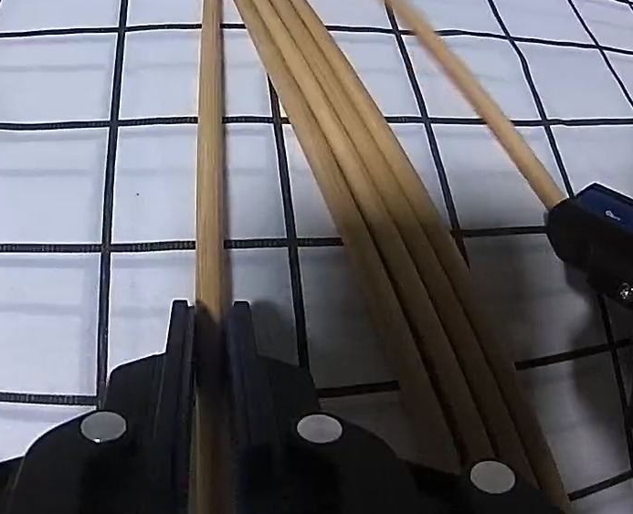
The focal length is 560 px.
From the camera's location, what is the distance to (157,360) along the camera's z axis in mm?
98

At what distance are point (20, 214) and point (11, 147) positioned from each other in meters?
0.022

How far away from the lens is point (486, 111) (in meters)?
0.176

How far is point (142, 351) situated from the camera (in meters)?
0.126

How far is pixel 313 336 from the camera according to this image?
135mm

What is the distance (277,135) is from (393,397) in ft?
0.256

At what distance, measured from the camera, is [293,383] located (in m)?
0.096

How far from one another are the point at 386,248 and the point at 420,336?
0.080 ft

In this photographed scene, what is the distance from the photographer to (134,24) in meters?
0.165

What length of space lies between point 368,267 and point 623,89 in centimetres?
14.0

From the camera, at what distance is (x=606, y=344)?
151mm

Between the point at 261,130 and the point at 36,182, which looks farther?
the point at 261,130

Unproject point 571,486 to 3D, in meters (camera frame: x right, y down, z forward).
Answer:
(0.071, 0.063, 0.132)

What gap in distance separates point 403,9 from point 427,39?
0.016 metres

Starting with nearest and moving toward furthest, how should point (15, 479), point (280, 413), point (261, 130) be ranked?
point (15, 479) < point (280, 413) < point (261, 130)

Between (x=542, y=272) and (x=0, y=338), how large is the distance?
14.6 centimetres

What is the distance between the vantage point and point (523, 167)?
169 millimetres

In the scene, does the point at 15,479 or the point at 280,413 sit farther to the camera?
the point at 280,413

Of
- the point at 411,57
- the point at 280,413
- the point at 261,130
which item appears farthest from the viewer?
the point at 411,57

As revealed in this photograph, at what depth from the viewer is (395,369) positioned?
0.440ft

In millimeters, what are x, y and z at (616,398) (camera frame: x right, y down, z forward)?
(89, 43, 145)

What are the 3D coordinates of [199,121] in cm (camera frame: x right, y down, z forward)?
(-3.3, -3.8, 15.2)

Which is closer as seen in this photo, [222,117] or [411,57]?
[222,117]
